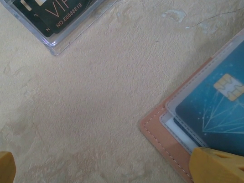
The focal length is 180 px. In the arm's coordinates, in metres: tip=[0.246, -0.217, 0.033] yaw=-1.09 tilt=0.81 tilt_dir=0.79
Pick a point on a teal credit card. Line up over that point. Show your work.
Teal credit card: pixel (217, 107)
Where the gripper would land: (110, 156)
Offset right in the picture ≈ 0.060 m
Offset up in the picture ≈ 0.025 m
Picture right, in the arm's axes = (cos(yaw), sin(yaw)) = (cos(-1.09), sin(-1.09)) = (0.462, -0.887)
Picture up, in the arm's axes = (-sin(yaw), cos(yaw)) = (0.887, 0.462)
Move = offset right × picture right + offset up × picture up = 0.060 × (0.462, -0.887) + 0.025 × (0.887, 0.462) = (0.050, -0.042) m
Goal = tip + move = (0.246, -0.217) + (0.050, -0.042) = (0.296, -0.259) m
Length of the move = √(0.050² + (-0.042)²) = 0.065 m
Lined up before the move (within 0.02 m)? 0.065 ≥ 0.02, so no
